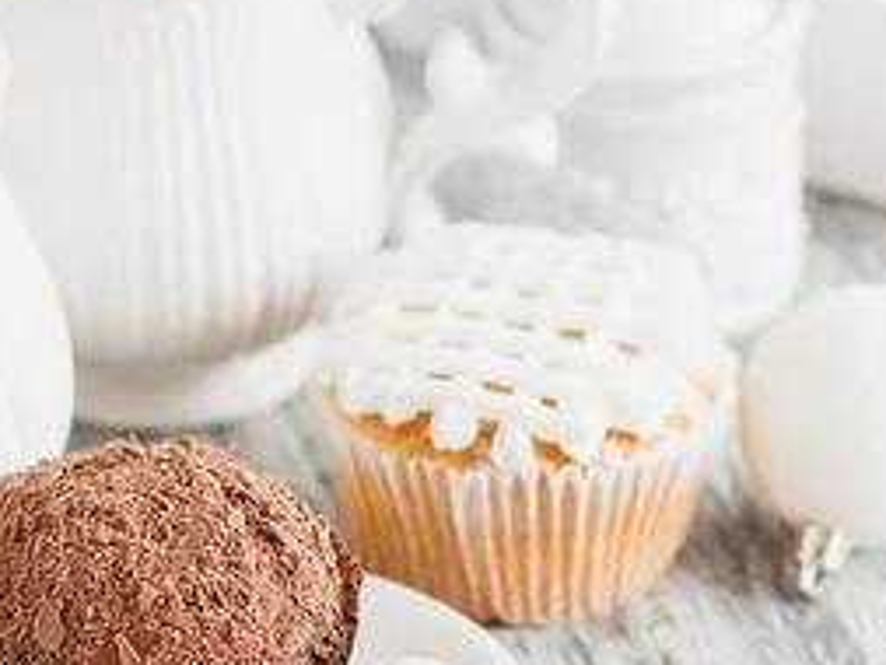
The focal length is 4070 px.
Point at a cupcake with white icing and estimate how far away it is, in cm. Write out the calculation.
Pixel: (523, 418)
Opposite edges: (330, 442), (733, 386)
Size in pixels = sqrt((733 - 330)^2 + (442 - 386)^2) = 407 px
Real size: about 7.2 cm
Distance = focal length * real size / size in pixels = 4070 * 7.2 / 407 = 72.0 cm
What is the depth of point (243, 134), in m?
0.747
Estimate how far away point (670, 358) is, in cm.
72.4
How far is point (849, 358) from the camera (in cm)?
73.1
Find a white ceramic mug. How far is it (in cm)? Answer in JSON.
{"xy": [246, 113], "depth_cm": 74.6}
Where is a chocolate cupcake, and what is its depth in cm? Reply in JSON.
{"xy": [138, 642], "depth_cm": 64.5}
